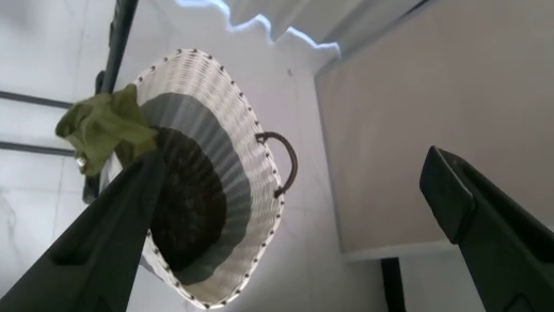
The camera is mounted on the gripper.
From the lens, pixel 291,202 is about 1.28 m away.
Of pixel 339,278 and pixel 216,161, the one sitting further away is pixel 339,278.
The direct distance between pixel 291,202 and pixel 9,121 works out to 0.90 m.
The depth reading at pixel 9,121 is 0.89 m.
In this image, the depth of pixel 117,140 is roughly 0.53 m.
